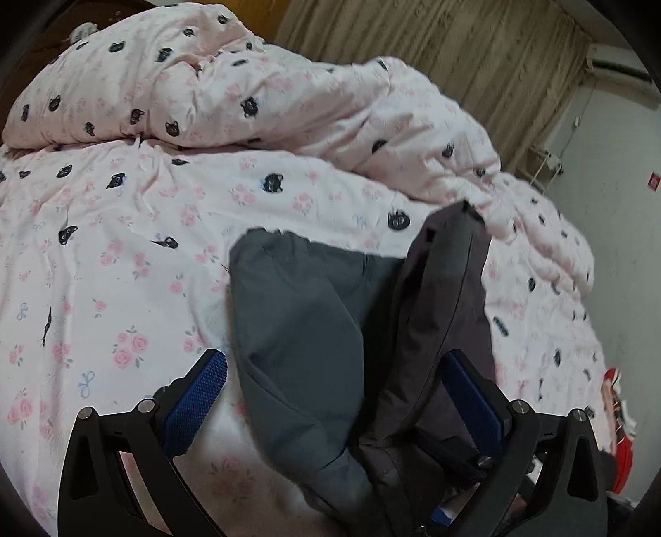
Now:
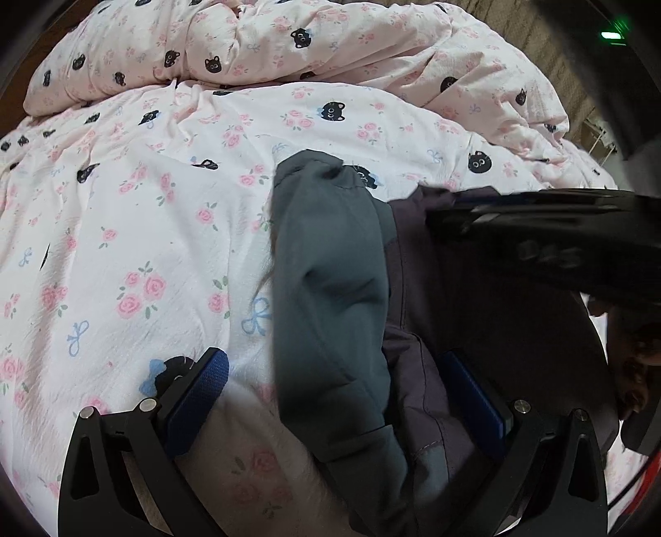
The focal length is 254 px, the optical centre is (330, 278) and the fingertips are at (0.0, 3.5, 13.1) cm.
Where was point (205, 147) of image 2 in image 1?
[166, 224]
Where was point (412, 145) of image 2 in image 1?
[339, 213]
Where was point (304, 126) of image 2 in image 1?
[248, 201]
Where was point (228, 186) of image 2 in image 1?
[187, 263]
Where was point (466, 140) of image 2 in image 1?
[388, 202]
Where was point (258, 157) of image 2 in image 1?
[210, 238]
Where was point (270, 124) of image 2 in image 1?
[220, 199]
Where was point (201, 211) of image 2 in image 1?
[172, 283]
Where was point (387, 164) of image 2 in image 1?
[316, 232]
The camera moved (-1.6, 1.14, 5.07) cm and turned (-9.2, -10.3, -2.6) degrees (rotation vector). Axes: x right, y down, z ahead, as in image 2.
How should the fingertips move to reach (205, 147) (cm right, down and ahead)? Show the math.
Same point in image 1: (166, 224)
Lens distortion: too large to triangulate
Depth ≈ 16.4 cm
Right of the camera ≈ -10.0 cm
Down from the camera ≈ -10.4 cm
From the fingertips = (right, down, depth) − fingertips = (-10.0, -10.4, 16.4) − (0.0, 3.5, 13.1) = (-10.0, -13.9, 3.3) cm
Between the fingers? no
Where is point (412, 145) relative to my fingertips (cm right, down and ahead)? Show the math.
Same point in image 1: (339, 213)
Lens distortion: too large to triangulate
Depth ≈ 21.6 cm
Right of the camera ≈ 8.0 cm
Down from the camera ≈ -13.2 cm
From the fingertips = (right, down, depth) − fingertips = (8.0, -13.2, 21.6) − (0.0, 3.5, 13.1) = (8.0, -16.7, 8.5) cm
Between the fingers? no
